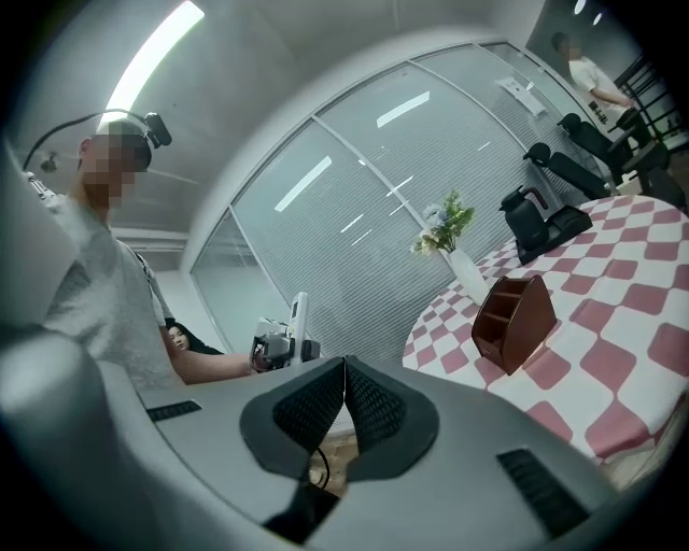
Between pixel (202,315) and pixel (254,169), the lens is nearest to pixel (254,169).
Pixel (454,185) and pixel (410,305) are 32 inches apart.
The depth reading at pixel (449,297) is 27 inches.
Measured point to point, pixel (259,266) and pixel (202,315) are 45 inches apart.
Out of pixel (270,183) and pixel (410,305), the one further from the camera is pixel (270,183).
